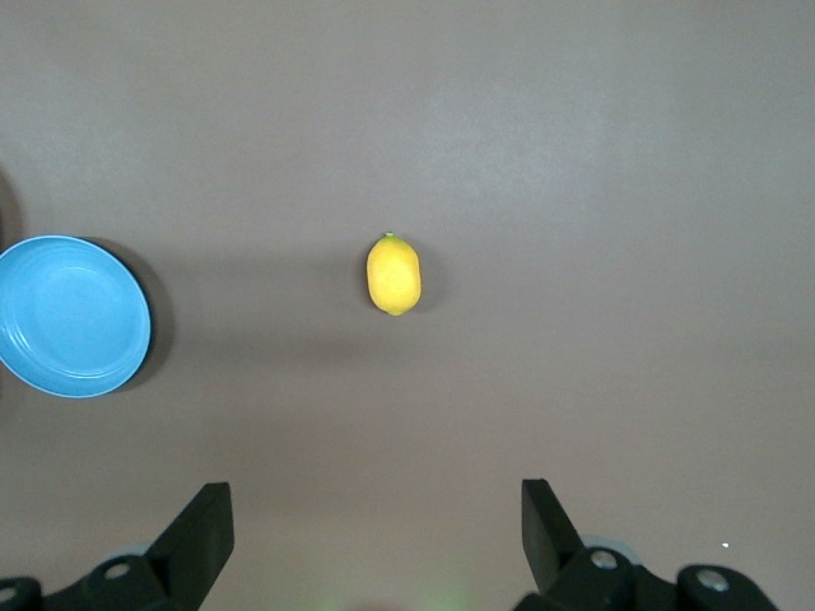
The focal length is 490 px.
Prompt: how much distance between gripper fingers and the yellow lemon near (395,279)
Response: 38.2 cm

